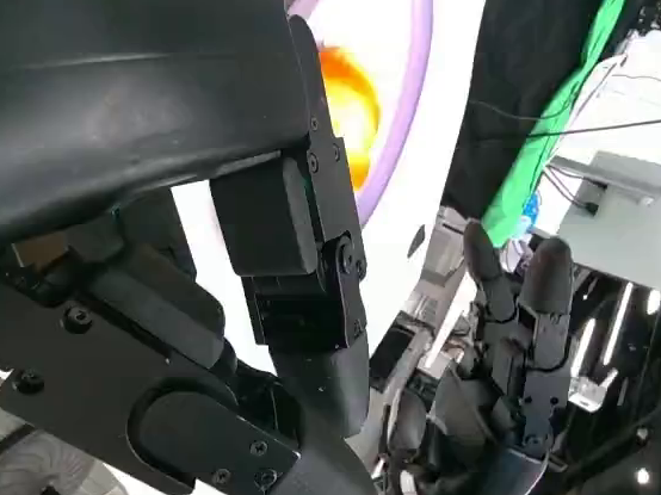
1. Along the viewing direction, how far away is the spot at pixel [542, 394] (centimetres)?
24.0 centimetres.
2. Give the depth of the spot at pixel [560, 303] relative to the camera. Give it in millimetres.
230 millimetres.
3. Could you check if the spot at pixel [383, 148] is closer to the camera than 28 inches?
Yes.
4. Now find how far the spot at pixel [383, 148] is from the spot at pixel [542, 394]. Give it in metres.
0.225 metres.
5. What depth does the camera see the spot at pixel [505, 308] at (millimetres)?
252 millimetres.
